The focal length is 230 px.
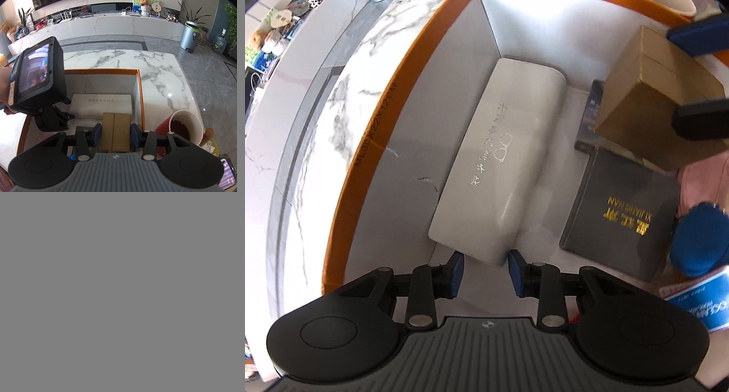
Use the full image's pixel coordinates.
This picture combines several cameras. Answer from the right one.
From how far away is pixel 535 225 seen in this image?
156 mm

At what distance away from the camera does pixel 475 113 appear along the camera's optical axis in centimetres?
14.0

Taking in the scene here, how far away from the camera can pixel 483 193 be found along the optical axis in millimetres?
137

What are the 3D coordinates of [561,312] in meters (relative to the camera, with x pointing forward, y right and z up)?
(0.064, 0.024, -0.036)

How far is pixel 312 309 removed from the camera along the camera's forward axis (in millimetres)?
51

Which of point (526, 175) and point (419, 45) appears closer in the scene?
point (419, 45)

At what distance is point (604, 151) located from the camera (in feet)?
0.421

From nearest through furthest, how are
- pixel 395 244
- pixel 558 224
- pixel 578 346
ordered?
pixel 578 346 → pixel 395 244 → pixel 558 224

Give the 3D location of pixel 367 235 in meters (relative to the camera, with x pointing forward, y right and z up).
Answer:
(0.099, -0.059, -0.017)

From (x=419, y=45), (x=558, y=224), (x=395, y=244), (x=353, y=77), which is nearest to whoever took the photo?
(x=419, y=45)

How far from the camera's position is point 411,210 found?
0.125 meters

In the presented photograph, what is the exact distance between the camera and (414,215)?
0.426ft

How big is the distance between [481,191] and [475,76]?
2.84 inches

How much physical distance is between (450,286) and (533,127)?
0.102 meters

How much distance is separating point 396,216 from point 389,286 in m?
0.044

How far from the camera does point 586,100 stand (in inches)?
5.86

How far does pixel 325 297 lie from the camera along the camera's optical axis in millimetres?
60

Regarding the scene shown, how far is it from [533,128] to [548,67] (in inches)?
1.94

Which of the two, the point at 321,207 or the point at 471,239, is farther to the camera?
the point at 321,207

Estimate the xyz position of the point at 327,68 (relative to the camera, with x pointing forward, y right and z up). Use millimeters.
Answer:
(888, -926, 770)

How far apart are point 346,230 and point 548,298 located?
88 mm

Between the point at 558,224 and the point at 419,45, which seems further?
the point at 558,224

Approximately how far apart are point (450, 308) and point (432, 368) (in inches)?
5.29
